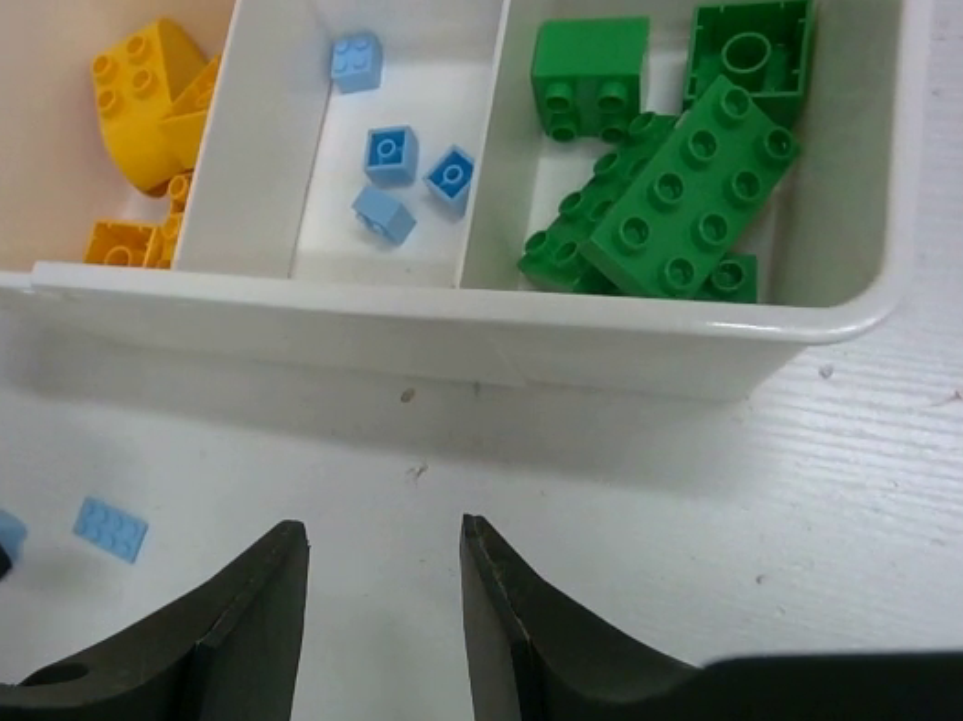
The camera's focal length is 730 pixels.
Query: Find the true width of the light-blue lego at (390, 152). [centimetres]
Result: 1.9 centimeters.
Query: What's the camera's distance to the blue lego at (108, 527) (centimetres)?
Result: 28.1 centimeters.
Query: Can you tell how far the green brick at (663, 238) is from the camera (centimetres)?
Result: 19.0 centimeters.
